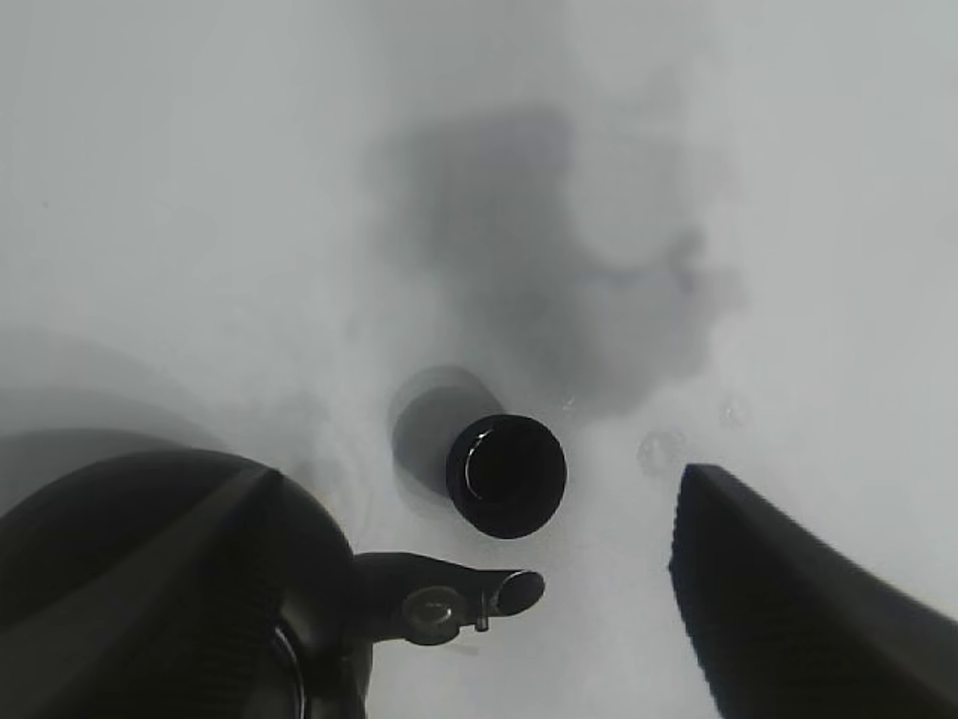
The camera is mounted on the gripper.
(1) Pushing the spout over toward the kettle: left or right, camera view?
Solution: Left
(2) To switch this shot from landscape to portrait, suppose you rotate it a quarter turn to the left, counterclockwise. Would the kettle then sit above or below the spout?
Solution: Below
